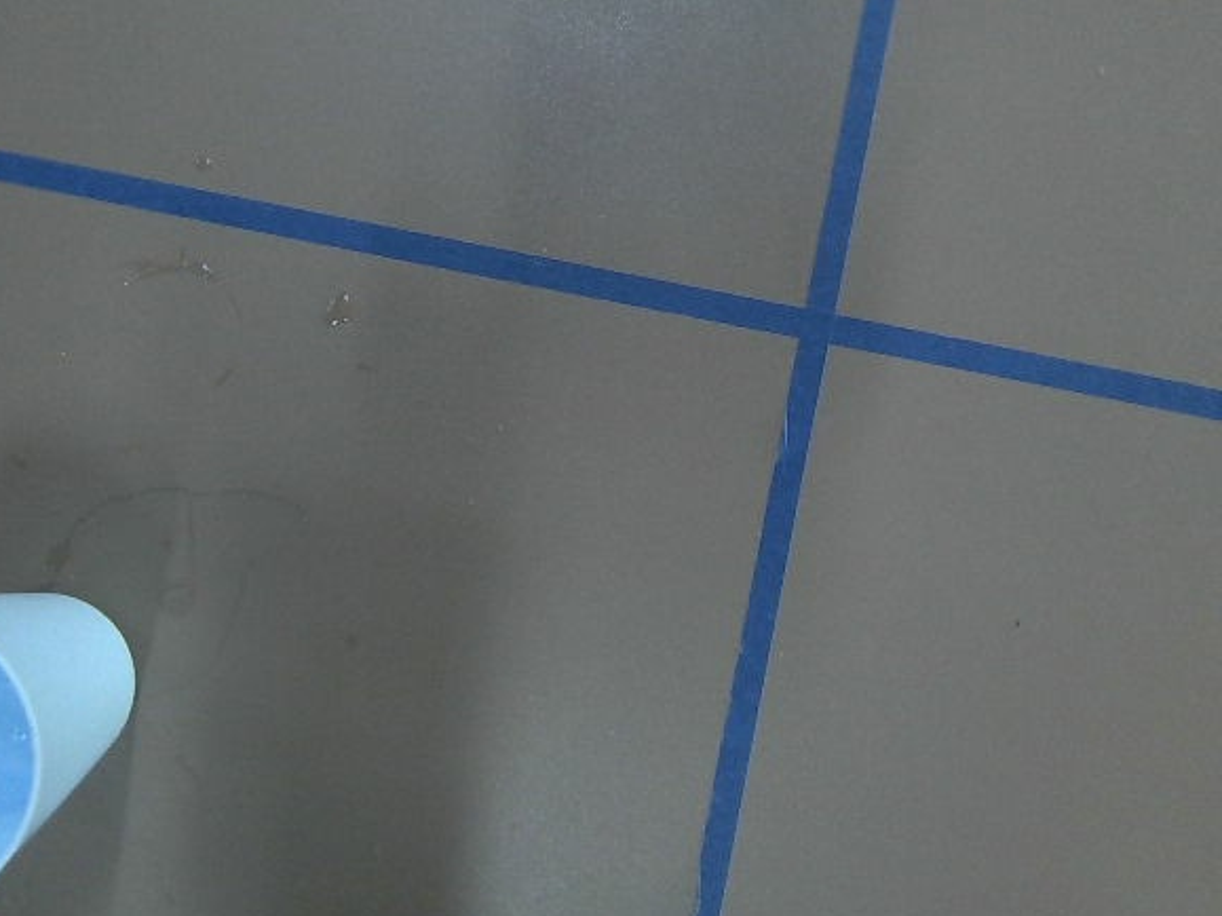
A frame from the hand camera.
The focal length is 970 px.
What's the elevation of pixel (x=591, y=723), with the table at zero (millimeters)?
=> It's 0 millimetres up.
